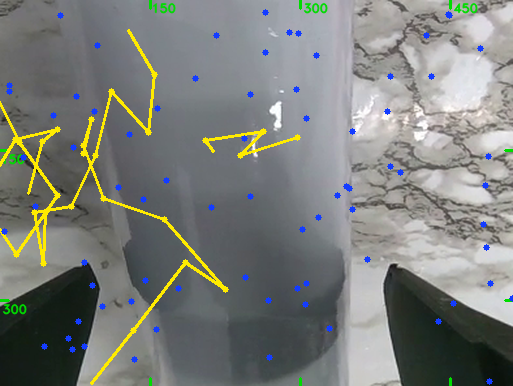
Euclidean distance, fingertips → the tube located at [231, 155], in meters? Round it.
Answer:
~0.05 meters
